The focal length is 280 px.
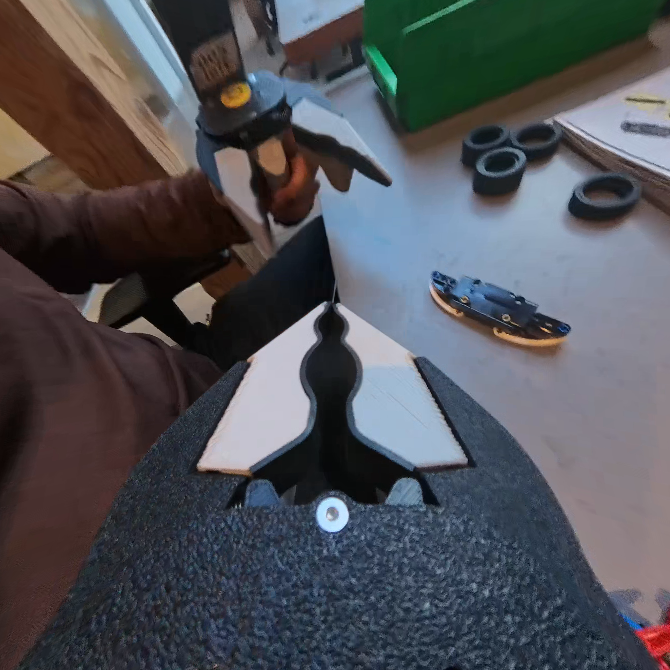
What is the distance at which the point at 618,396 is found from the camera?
17.0cm

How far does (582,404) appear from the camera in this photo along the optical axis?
0.174 m

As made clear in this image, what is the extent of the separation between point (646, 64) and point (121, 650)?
1.783 ft

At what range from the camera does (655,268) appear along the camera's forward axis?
0.198 metres

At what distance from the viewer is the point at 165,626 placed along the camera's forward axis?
3.9 cm

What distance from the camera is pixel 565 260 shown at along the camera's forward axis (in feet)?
0.727

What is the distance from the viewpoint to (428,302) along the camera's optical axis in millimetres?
243

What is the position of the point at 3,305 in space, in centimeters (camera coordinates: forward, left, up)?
(22.4, 26.4, 2.4)

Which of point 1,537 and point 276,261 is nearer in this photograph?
point 1,537

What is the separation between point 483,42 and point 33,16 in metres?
0.689

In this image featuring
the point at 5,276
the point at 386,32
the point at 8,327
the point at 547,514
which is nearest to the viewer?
the point at 547,514

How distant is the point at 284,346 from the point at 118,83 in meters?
0.861

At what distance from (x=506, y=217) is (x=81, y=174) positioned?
859 mm

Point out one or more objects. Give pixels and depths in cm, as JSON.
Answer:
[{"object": "green bin", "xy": [507, 54], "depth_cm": 30.8}]

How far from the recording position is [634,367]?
0.573 ft

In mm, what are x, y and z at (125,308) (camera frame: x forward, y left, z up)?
(423, 315, 40)

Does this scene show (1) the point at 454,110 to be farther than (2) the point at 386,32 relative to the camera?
No

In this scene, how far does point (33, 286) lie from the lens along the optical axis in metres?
0.257
